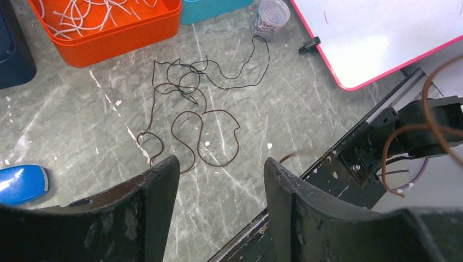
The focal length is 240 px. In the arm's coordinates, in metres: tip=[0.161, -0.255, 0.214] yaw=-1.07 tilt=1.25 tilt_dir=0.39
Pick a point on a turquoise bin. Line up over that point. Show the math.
Turquoise bin: at (200, 10)
Going straight down, the gripper lands at: (178, 190)
Error right in the image ≈ 0.005 m
Error up in the image ≈ 0.296 m
Image right, in the arm's axes = (cos(yaw), sin(yaw)) = (cos(-1.07), sin(-1.07)) = (0.480, -0.877)
Image up, in the arm's axes = (-sin(yaw), cos(yaw)) = (0.877, 0.480)
Move = error right × image right + error up × image up = 0.005 × (0.480, -0.877) + 0.296 × (0.877, 0.480) = (0.262, 0.138) m
New position = tip + move = (0.161, -0.255) + (0.262, 0.138) = (0.423, -0.117) m
Distance to move = √(0.262² + 0.138²) = 0.296 m
Already lined up (within 0.02 m)? 0.296 ≥ 0.02, so no
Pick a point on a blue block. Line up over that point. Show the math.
Blue block: at (18, 69)
Going straight down, the gripper lands at: (178, 190)
Error right in the image ≈ -0.210 m
Error up in the image ≈ 0.132 m
Image right, in the arm's axes = (cos(yaw), sin(yaw)) = (cos(-1.07), sin(-1.07)) = (0.480, -0.877)
Image up, in the arm's axes = (-sin(yaw), cos(yaw)) = (0.877, 0.480)
Move = error right × image right + error up × image up = -0.210 × (0.480, -0.877) + 0.132 × (0.877, 0.480) = (0.015, 0.248) m
New position = tip + move = (0.161, -0.255) + (0.015, 0.248) = (0.176, -0.007) m
Distance to move = √(0.015² + 0.248²) = 0.248 m
Already lined up (within 0.02 m)? 0.248 ≥ 0.02, so no
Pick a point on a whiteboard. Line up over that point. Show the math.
Whiteboard: at (378, 35)
Going straight down, the gripper lands at: (178, 190)
Error right in the image ≈ 0.311 m
Error up in the image ≈ 0.273 m
Image right, in the arm's axes = (cos(yaw), sin(yaw)) = (cos(-1.07), sin(-1.07)) = (0.480, -0.877)
Image up, in the arm's axes = (-sin(yaw), cos(yaw)) = (0.877, 0.480)
Move = error right × image right + error up × image up = 0.311 × (0.480, -0.877) + 0.273 × (0.877, 0.480) = (0.389, -0.142) m
New position = tip + move = (0.161, -0.255) + (0.389, -0.142) = (0.550, -0.397) m
Distance to move = √(0.389² + (-0.142)²) = 0.414 m
Already lined up (within 0.02 m)? 0.414 ≥ 0.02, so no
